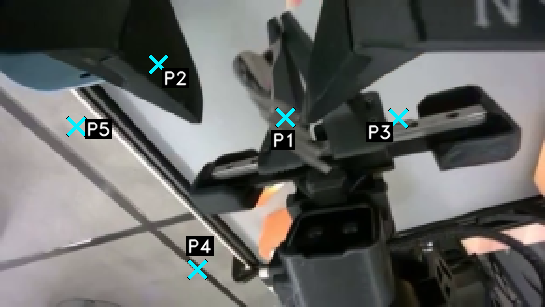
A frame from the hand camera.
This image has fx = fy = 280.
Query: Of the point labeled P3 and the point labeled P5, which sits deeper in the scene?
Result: The point labeled P5
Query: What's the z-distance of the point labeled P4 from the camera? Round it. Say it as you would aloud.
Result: Two hundred twenty-six centimetres
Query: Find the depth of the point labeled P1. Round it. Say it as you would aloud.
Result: Fifteen centimetres
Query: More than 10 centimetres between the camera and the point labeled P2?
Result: No
